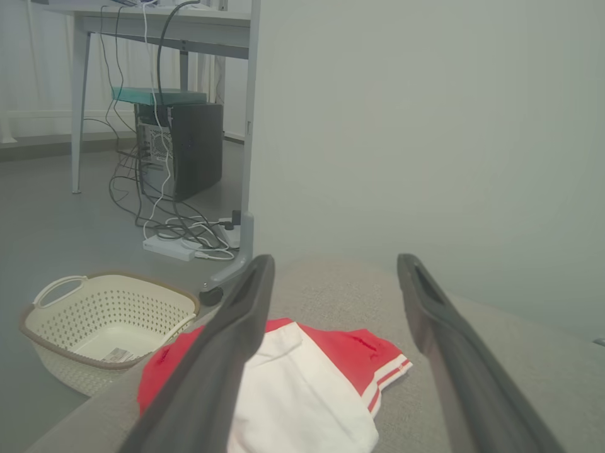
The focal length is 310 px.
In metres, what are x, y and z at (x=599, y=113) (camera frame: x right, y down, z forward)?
(0.526, -0.205, 0.484)

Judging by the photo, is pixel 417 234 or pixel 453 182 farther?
pixel 417 234

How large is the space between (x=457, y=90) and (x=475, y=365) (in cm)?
68.0

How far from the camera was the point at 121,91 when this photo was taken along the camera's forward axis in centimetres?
129.5

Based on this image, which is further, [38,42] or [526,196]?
[38,42]

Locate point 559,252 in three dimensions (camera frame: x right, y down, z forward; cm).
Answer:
(52.9, 5.3, 57.1)

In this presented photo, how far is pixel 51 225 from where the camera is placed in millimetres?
1310

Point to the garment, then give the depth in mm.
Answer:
(309, 390), 219 mm

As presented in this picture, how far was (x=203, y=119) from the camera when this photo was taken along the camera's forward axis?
1.795 metres

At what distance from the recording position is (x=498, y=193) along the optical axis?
605 millimetres

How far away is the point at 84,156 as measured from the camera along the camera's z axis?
88.08 inches

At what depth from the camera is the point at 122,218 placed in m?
1.447

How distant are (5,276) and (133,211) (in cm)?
58.4

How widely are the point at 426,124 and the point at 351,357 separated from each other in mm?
564

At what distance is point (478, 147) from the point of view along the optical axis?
23.82 inches

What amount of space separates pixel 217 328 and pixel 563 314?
80.0 cm

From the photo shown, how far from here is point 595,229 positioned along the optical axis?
527mm

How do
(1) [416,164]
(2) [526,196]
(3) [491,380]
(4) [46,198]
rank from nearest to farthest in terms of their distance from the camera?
(3) [491,380] → (2) [526,196] → (1) [416,164] → (4) [46,198]
